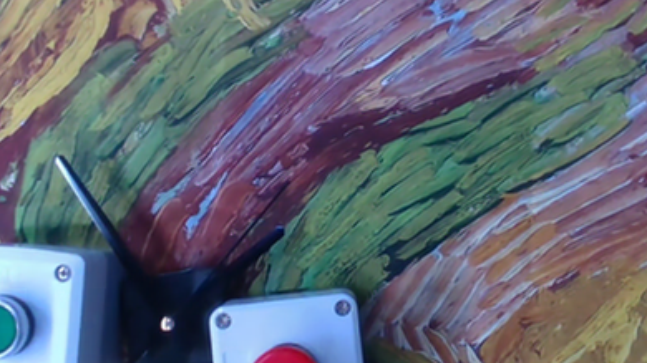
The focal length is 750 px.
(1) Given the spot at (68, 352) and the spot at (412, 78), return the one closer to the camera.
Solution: the spot at (68, 352)
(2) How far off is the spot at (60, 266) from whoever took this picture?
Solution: roughly 14.1in
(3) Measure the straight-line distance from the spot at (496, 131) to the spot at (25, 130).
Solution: roughly 10.5in
